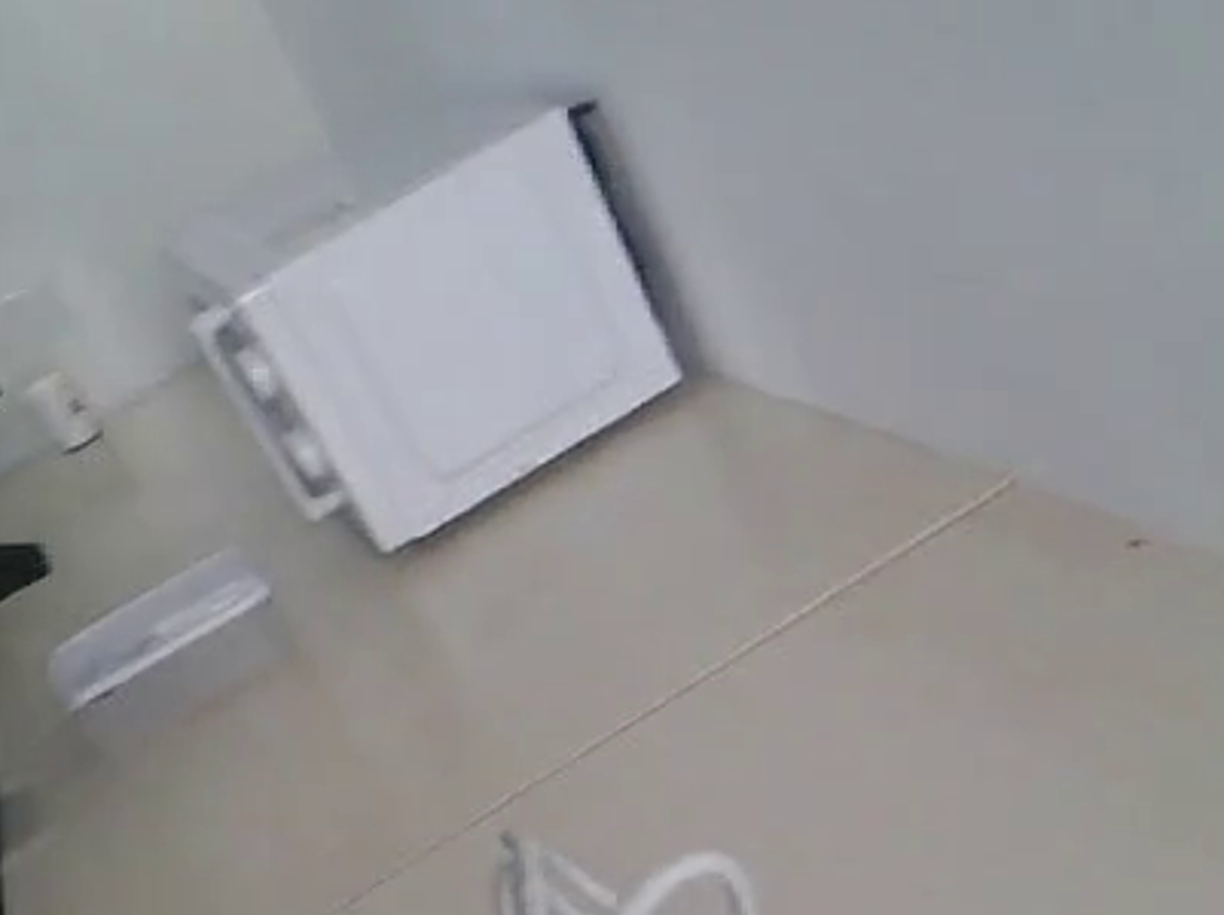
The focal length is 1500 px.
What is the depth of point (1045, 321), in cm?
83.1
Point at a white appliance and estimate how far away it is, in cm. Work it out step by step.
Pixel: (428, 318)
Edge pixels: (240, 406), (621, 241)
Size in the image = √((621 − 240)² + (406 − 241)²) = 415 px
True size ≈ 34.6 cm
Distance = focal length × true size ÷ size in the image = 1500 × 34.6 ÷ 415 = 125.1 cm
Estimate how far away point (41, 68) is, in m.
1.997
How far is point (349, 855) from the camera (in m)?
0.939
